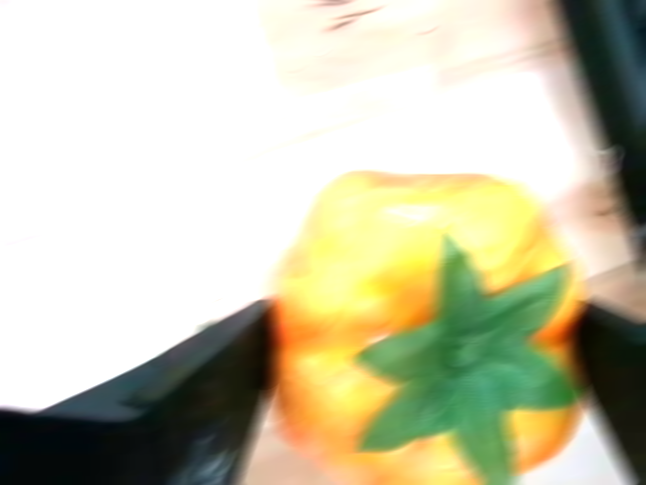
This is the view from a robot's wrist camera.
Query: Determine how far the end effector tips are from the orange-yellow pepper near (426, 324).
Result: 2.1 cm.
